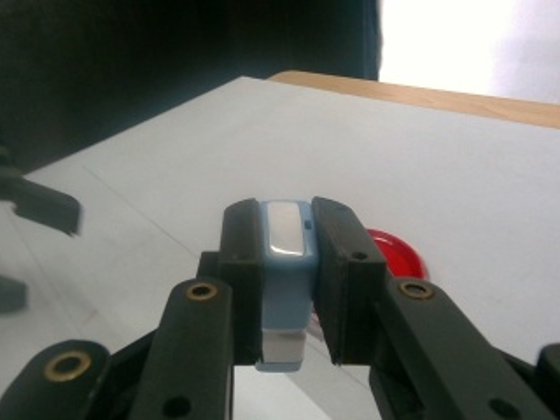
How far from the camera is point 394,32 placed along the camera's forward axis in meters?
1.536

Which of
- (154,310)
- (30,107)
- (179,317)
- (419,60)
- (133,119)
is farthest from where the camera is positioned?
(419,60)

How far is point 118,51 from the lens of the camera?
3.398 ft

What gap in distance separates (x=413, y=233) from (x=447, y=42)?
1.453 m

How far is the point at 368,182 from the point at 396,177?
2.3 centimetres

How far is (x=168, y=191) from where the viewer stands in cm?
35.9

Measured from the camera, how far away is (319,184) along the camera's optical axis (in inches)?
13.04

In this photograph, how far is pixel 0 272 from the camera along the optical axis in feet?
0.968

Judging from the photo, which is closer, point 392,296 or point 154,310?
point 392,296

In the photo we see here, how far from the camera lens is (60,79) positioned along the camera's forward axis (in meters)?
0.978

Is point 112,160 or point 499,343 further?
point 112,160

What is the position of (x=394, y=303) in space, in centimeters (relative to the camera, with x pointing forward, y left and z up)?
(7.0, -2.0, -1.7)

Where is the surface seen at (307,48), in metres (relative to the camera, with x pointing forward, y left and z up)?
(1.327, -0.092, 0.563)

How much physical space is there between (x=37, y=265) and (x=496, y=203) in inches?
13.96

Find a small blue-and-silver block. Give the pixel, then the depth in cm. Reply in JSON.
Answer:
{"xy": [286, 240], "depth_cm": 9.1}

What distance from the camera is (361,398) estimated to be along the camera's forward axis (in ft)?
0.595

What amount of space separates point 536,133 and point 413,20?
1.334 metres

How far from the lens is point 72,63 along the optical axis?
0.980 metres
